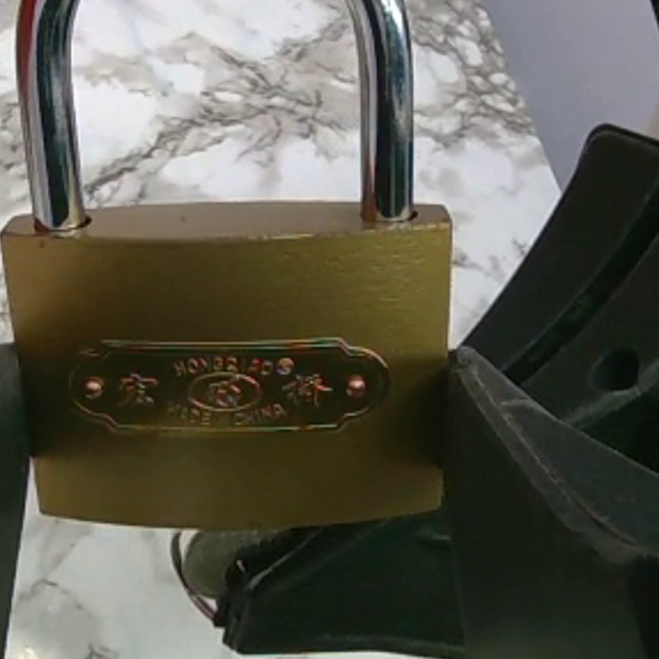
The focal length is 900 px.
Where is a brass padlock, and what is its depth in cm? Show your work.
Pixel: (235, 361)
Edges: (30, 189), (409, 189)
Size in the image = 409 − 30 = 379 px
Actual size ≈ 5.5 cm
Distance from the camera = focal length × actual size ÷ size in the image = 900 × 5.5 ÷ 379 = 13.1 cm
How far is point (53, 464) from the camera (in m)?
0.142
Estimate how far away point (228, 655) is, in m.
0.380
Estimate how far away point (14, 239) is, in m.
0.130
